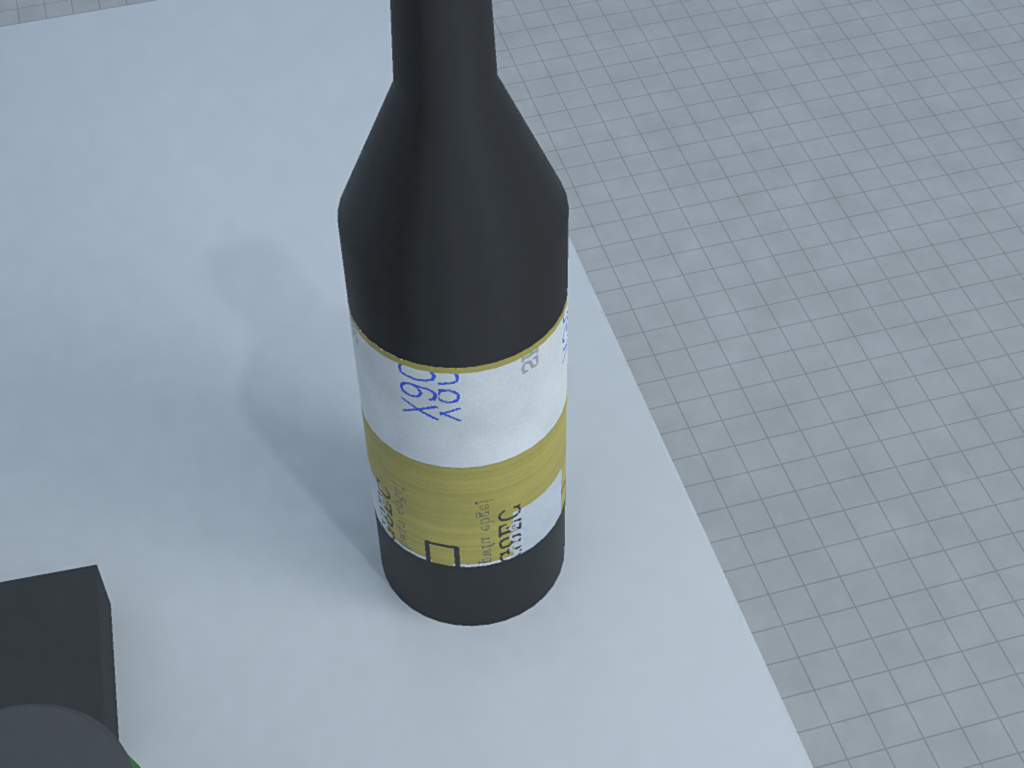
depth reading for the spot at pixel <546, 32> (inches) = 82.8
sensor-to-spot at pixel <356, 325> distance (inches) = 21.2
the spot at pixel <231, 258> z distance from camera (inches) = 30.8
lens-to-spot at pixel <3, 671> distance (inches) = 23.2
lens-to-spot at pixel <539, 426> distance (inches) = 22.2
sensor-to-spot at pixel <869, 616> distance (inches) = 58.0
